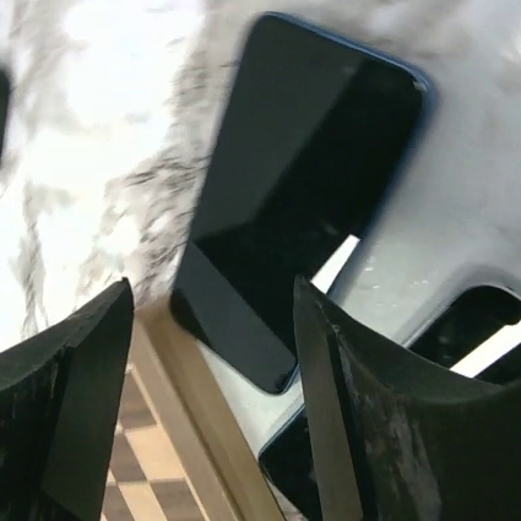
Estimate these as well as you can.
Input: What depth direction, closer to the camera or farther from it, takes the chessboard at pixel <148, 484> to the phone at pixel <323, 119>?
Output: closer
Input: Regarding the picture, is the phone down or up from the chessboard at pixel <148, 484>?
Output: up
Input: Keeping the gripper fixed, does the chessboard at pixel <148, 484> need to slide rightward to come in line with it?
Output: yes
Input: For alignment with the gripper, which side of the frame should the phone be shifted toward?
Output: left
